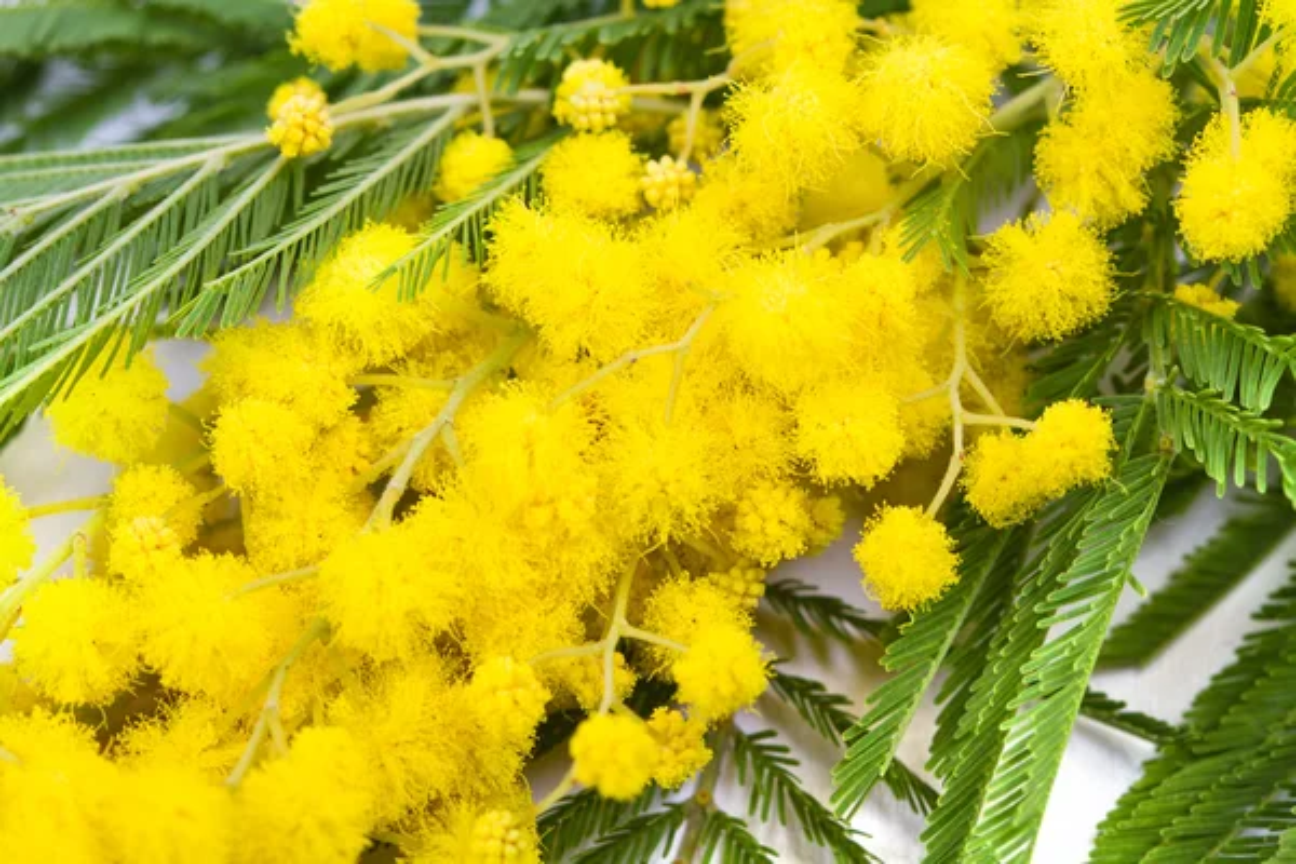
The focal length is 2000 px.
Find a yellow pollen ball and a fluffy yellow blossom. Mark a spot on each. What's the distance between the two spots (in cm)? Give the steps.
Yellow pollen ball: pixel (925, 98), depth ~ 19.9 cm
Fluffy yellow blossom: pixel (569, 279), depth ~ 19.7 cm
Gap in the image plane ~ 4.0 cm
Depth gap = 19.9 - 19.7 = 0.2 cm
Total distance = sqrt(gap in the image plane**2 + depth gap**2) = sqrt(4.0**2 + 0.2**2) = 4.0 cm
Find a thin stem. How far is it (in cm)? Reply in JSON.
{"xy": [439, 424], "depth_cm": 19.9}
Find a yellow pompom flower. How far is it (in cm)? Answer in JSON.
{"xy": [1109, 147], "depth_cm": 20.2}
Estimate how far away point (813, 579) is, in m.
0.231
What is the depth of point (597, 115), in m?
0.214
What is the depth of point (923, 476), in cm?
22.1
